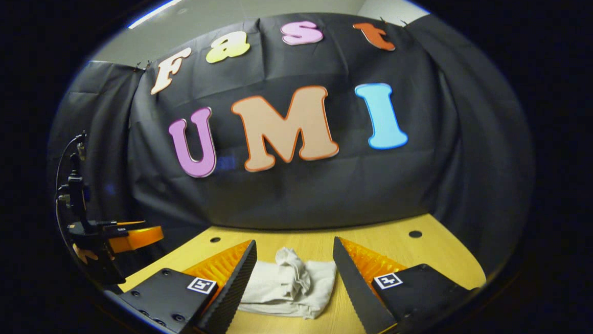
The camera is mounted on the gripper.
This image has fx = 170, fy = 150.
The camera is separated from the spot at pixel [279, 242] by 58.7 cm.
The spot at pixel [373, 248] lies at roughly 45.5 cm from the camera.
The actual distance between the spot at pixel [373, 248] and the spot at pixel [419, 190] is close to 31.7 cm.
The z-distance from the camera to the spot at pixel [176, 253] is 54.2 cm.
